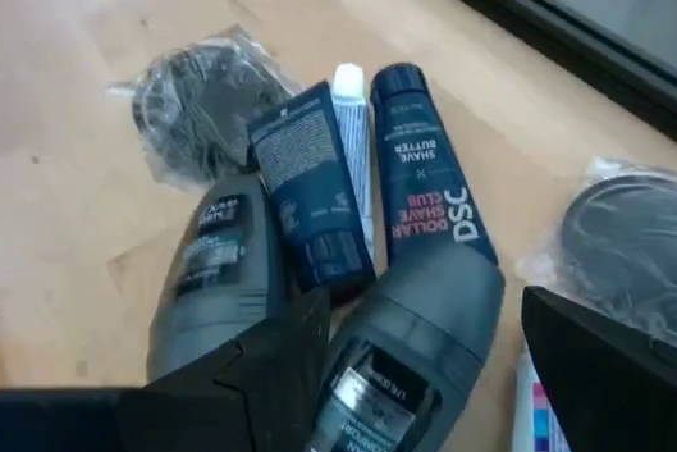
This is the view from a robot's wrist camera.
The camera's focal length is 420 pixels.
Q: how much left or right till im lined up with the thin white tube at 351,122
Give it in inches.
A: Left 1 in
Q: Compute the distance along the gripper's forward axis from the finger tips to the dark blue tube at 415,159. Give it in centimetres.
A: 9 cm
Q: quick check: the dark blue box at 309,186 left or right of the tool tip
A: Left
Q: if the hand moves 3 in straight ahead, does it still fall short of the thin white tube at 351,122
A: Yes
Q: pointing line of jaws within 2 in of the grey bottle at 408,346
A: Yes
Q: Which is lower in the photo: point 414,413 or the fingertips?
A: Point 414,413
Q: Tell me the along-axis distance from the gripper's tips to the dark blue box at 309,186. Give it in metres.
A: 0.06 m
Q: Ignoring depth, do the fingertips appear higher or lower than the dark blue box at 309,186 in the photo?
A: Lower
